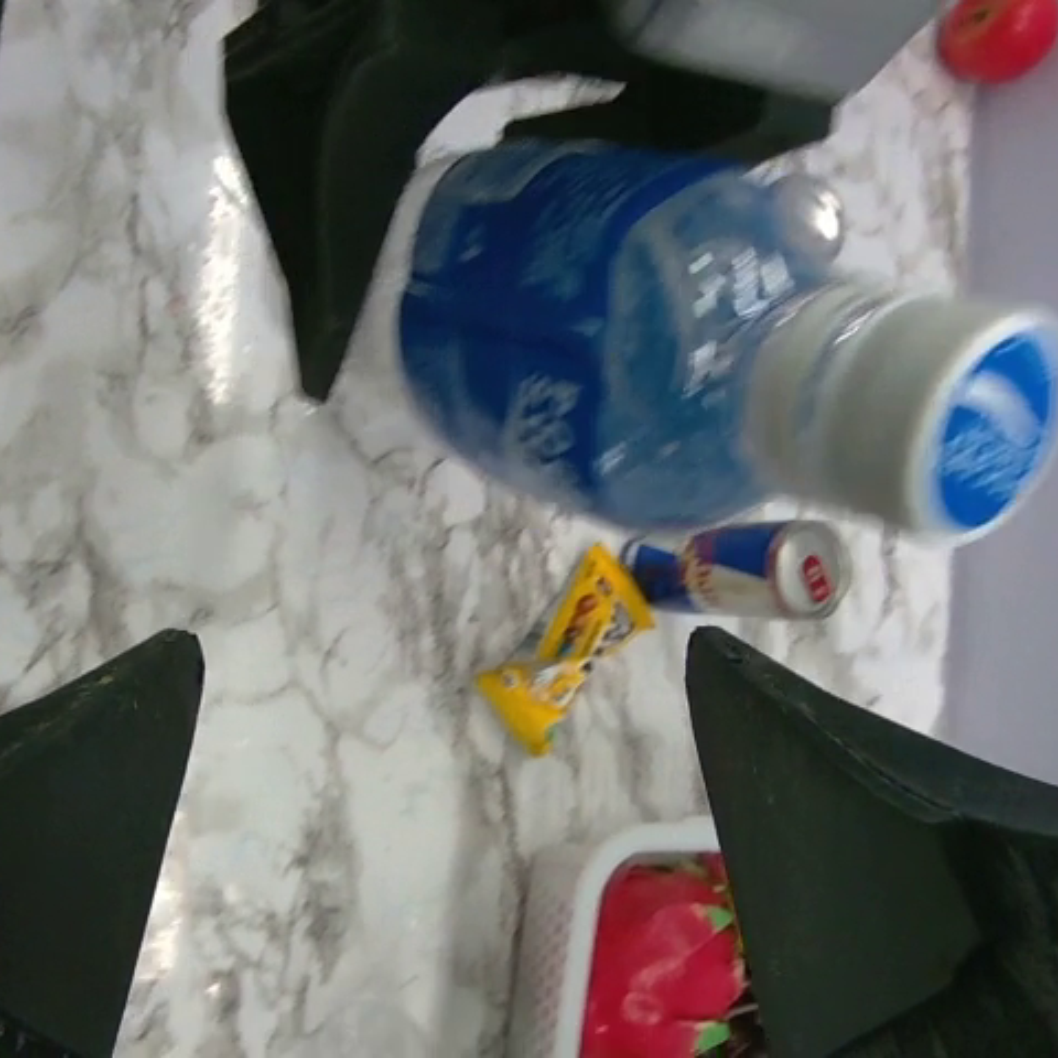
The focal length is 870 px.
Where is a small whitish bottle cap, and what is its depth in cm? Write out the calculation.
Position in the image: (913, 413)
Edges: (893, 524), (924, 296)
Span in pixels = sqrt((924 - 893)^2 + (524 - 296)^2) = 230 px
Physical span ≈ 2.8 cm
Depth = focal length * physical span / span in pixels = 870 * 2.8 / 230 = 10.6 cm
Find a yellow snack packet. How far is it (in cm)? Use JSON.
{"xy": [598, 611], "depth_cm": 50.0}
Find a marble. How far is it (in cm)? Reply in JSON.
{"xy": [139, 479], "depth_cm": 41.9}
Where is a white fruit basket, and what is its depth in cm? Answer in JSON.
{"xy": [574, 887], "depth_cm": 41.6}
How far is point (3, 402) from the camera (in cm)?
39.2
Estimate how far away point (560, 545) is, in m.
0.53
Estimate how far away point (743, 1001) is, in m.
0.47
